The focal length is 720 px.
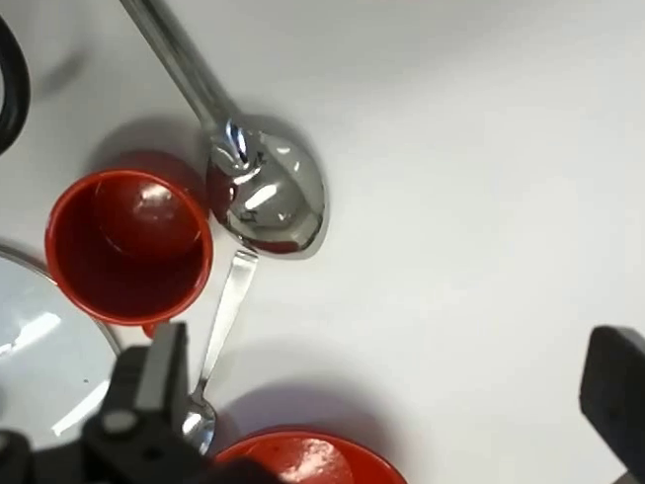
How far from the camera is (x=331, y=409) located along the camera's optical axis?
525 mm

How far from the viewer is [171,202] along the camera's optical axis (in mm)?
456

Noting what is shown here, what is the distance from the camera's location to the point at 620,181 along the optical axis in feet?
1.599

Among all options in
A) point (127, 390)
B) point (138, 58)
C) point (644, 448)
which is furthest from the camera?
point (138, 58)

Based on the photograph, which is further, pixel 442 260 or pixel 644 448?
pixel 442 260

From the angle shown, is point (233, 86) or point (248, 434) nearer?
point (233, 86)

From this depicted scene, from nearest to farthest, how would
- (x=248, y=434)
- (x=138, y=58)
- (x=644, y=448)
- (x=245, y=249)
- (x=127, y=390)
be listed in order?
(x=127, y=390)
(x=644, y=448)
(x=138, y=58)
(x=245, y=249)
(x=248, y=434)

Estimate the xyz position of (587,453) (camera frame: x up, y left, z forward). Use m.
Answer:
(-0.158, -0.195, 0.560)

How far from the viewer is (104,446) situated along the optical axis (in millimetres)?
105

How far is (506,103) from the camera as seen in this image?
1.521 feet

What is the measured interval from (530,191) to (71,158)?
0.968ft

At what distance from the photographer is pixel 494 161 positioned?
0.475 m

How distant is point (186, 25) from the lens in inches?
16.89

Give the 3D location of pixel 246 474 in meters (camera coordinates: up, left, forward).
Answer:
(-0.031, 0.010, 0.094)

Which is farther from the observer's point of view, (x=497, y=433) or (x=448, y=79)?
(x=497, y=433)

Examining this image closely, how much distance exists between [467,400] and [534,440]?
64 mm

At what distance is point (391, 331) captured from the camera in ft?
1.668

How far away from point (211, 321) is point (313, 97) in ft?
0.547

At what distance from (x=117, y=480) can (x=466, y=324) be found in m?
0.429

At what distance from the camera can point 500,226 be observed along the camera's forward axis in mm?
490

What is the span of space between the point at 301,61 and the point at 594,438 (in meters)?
0.348

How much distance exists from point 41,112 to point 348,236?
21.1 centimetres

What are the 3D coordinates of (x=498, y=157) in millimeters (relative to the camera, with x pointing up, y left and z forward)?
(53, -110, 475)
